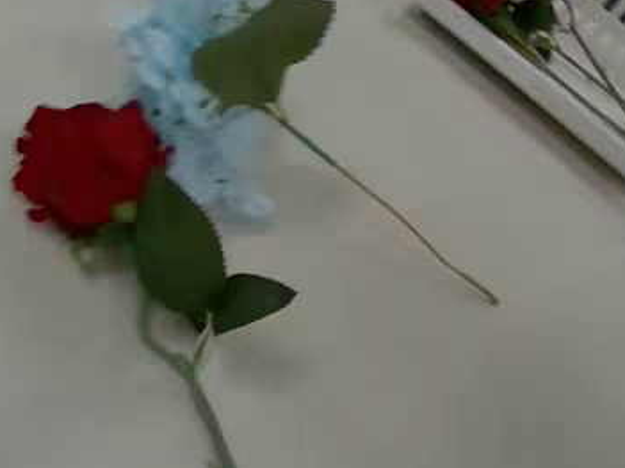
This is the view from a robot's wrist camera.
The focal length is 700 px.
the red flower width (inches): 2.6
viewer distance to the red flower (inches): 13.1
